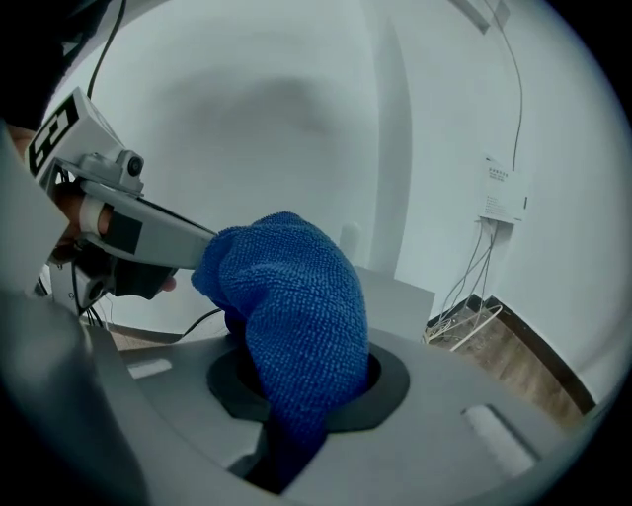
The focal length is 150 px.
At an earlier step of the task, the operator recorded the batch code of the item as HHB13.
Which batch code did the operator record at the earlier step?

HHB13

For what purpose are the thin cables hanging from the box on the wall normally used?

Carrying electrical power or data

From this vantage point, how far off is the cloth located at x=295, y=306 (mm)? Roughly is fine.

55 millimeters

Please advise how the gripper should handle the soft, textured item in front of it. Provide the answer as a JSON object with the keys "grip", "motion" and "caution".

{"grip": "Pinch a fold of the fabric firmly", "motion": "Lift slowly and steadily", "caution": "Avoid snagging the fabric on nearby edges"}

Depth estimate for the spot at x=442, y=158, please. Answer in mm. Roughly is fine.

237 millimeters

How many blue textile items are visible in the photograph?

There is one blue textile item visible.

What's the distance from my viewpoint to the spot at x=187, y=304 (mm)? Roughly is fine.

337 millimeters

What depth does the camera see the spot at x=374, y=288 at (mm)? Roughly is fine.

245 millimeters

